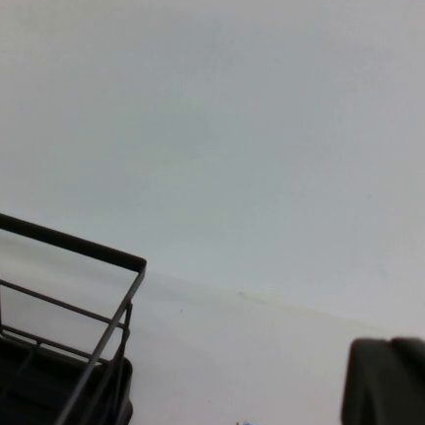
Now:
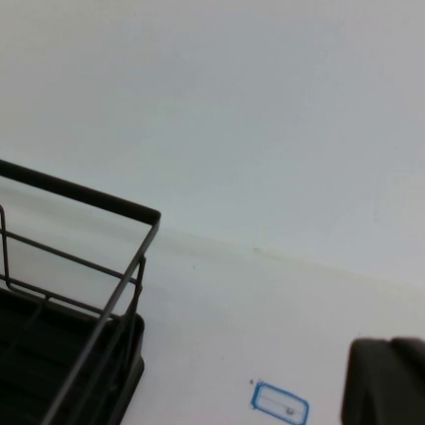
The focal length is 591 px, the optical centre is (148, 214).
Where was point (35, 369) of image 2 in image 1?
[26, 414]
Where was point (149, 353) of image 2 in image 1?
[137, 397]
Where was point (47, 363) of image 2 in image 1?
[38, 408]
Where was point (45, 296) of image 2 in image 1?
[37, 342]
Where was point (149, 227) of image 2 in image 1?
[135, 274]
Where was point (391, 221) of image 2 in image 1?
[368, 265]
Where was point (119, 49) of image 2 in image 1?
[107, 107]
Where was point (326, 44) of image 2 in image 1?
[299, 101]
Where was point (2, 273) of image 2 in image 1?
out of view
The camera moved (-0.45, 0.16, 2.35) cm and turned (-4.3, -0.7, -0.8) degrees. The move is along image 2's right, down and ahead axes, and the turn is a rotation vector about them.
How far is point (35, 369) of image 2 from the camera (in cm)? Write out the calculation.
In image 1: (26, 414)
Lens distortion: small
Corrected for the turn = (26, 414) rotated by (4.3, 0.7, 0.8) degrees = (34, 364)
Parallax in y = 364 - 369 = -5 px, too small to triangulate
Depth by eye ~ 40.9 cm
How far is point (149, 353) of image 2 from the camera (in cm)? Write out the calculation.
In image 1: (137, 397)
Lens distortion: small
Corrected for the turn = (137, 397) rotated by (4.3, 0.7, 0.8) degrees = (142, 349)
Parallax in x = 142 - 149 = -7 px, too small to triangulate
Depth by eye ~ 45.9 cm
